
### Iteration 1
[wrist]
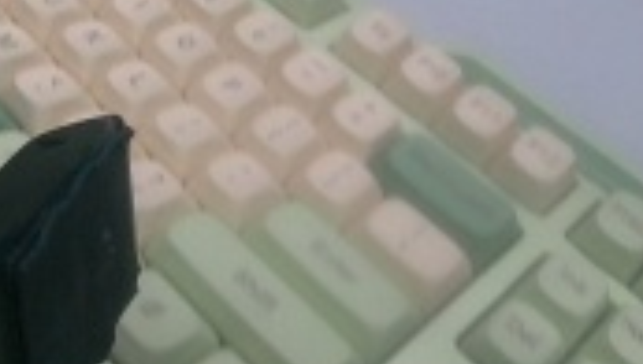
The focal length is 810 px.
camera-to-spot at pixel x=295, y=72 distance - 21.1 cm.

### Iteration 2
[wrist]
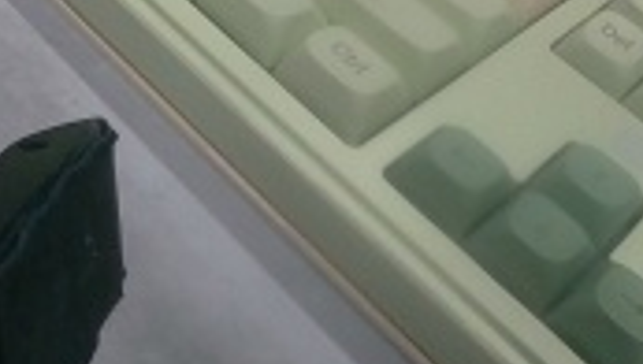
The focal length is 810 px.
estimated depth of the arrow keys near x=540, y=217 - 14.2 cm.
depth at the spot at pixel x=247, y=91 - 15.5 cm.
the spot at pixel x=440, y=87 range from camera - 16.4 cm.
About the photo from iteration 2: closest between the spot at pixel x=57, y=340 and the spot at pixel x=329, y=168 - The spot at pixel x=57, y=340.
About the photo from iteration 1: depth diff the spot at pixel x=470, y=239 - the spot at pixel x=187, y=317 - 2.7 cm.
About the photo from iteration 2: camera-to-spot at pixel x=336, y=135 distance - 15.3 cm.
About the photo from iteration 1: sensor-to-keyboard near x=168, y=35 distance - 21.4 cm.
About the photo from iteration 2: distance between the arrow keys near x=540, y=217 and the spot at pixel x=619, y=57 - 5.2 cm.
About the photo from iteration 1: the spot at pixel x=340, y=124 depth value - 20.3 cm.
